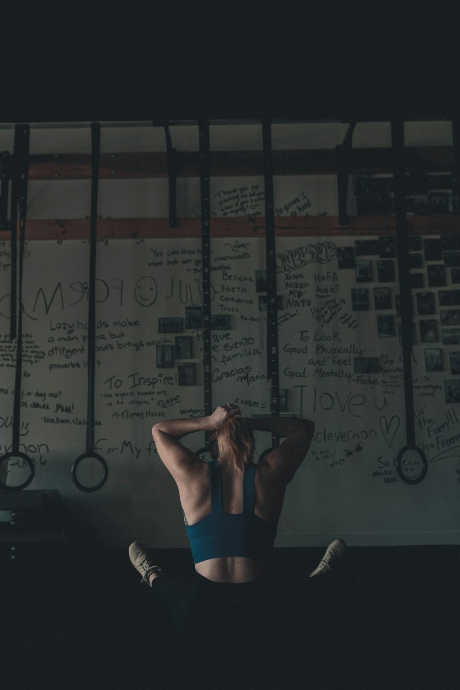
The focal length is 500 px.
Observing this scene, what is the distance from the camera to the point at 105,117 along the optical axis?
2.12 m

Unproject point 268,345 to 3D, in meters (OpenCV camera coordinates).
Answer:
(0.20, 0.00, 2.61)

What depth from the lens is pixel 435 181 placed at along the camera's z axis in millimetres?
3193

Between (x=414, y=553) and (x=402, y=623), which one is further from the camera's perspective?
(x=414, y=553)

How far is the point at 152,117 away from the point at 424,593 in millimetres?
2396

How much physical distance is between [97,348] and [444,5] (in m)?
2.36

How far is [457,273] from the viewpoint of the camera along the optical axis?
3.09 meters

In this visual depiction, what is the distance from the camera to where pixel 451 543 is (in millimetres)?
2906

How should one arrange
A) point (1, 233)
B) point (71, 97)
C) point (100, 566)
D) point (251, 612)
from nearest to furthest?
1. point (251, 612)
2. point (71, 97)
3. point (100, 566)
4. point (1, 233)

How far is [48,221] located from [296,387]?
1.84m

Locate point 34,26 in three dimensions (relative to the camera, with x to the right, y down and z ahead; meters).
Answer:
(-0.66, -1.07, 1.68)

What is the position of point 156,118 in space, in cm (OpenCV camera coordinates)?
(-32, -98, 217)

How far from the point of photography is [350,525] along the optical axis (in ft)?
9.57

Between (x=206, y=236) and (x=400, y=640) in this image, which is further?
(x=206, y=236)

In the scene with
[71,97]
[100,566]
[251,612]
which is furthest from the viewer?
[100,566]

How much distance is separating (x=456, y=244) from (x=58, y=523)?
9.24 ft

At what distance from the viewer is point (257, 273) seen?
3086mm

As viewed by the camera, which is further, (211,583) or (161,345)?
(161,345)

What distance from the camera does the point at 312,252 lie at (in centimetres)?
312

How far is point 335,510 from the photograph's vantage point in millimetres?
2926

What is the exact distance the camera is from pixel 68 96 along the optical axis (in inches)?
74.7

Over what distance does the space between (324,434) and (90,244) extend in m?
1.77

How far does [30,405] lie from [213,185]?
5.83 ft
